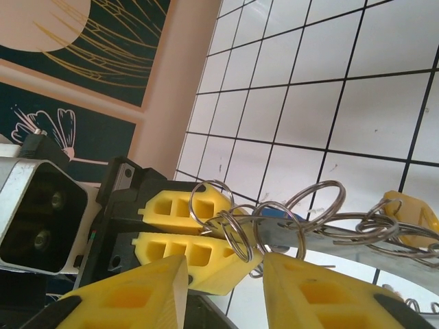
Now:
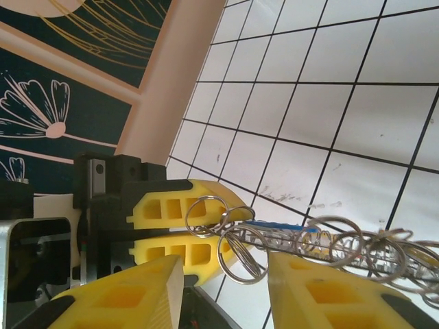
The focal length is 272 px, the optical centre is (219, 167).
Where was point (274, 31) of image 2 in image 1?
[264, 36]
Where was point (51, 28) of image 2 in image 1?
[52, 60]
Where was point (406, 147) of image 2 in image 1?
[402, 141]
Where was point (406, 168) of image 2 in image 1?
[404, 164]
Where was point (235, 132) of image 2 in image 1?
[234, 141]
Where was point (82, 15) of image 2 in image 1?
[81, 45]
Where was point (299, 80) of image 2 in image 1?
[291, 82]
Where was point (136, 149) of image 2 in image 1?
[144, 165]
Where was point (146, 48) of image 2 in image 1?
[144, 67]
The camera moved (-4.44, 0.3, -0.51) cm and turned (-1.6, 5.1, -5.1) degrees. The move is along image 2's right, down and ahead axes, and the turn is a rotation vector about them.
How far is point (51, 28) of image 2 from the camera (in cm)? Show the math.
Match in image 1: (52, 60)
Lens distortion: small
Corrected for the turn = (52, 60) rotated by (1.6, -5.1, 5.1) degrees = (26, 28)
Parallax in x = 26 - 51 = -25 px
Pixels from centre = 26 - 219 = -193 px
Depth = (focal length × move right - pixels from centre × move ahead) / parallax = (272 × (-4.44) - (-193) × (-0.51)) / (-25) = (-1207.68 - 98.43) / (-25) = -1306.11 / (-25) = 52.2 cm
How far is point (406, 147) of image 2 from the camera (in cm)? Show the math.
Match in image 1: (402, 141)
Lens distortion: small
Corrected for the turn = (402, 141) rotated by (1.6, -5.1, 5.1) degrees = (371, 149)
Parallax in x = 371 - 406 = -35 px
Pixels from centre = 371 - 219 = 152 px
Depth = (focal length × move right - pixels from centre × move ahead) / parallax = (272 × (-4.44) - 152 × (-0.51)) / (-35) = (-1207.68 - (-77.52)) / (-35) = -1130.16 / (-35) = 32.3 cm
